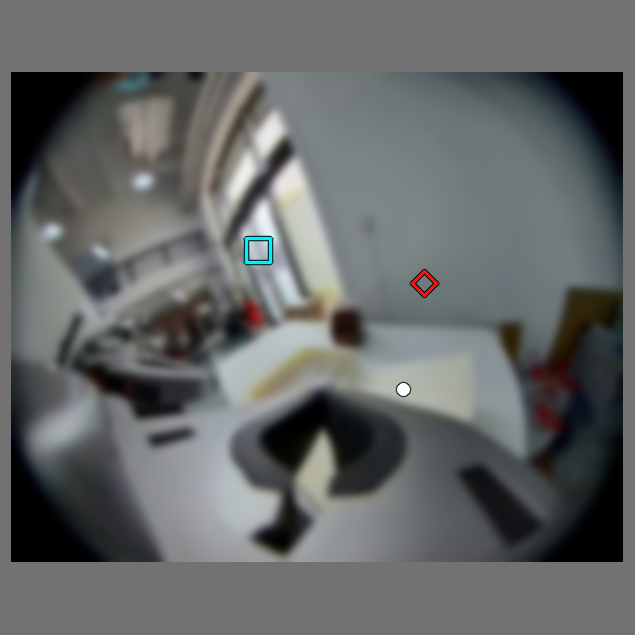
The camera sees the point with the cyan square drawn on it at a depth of 2452 mm.
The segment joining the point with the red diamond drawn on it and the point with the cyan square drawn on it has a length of 2671 mm.
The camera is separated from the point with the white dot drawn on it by 246 mm.
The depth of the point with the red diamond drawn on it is 801 mm.
